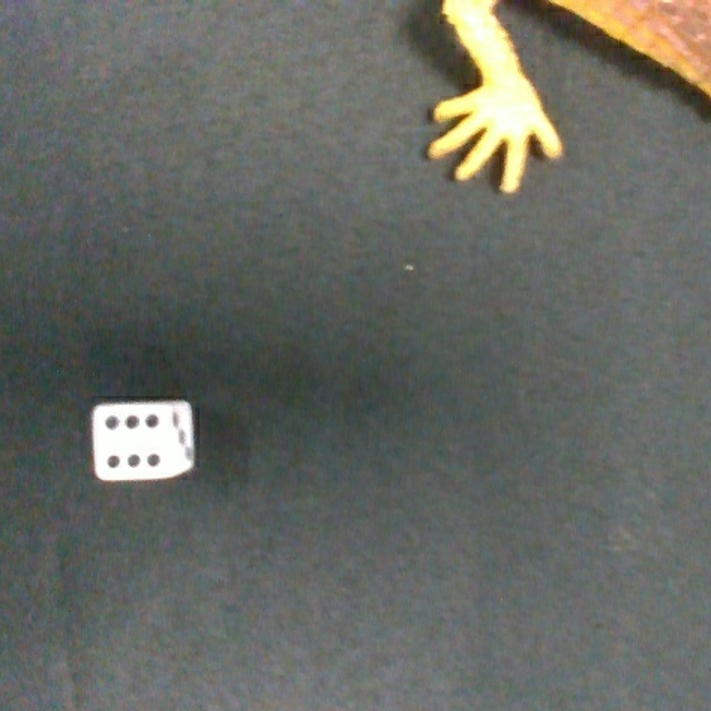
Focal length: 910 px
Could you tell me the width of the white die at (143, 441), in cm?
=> 2.0
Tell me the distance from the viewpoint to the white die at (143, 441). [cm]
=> 19.4
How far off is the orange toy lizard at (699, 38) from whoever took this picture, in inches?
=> 7.6
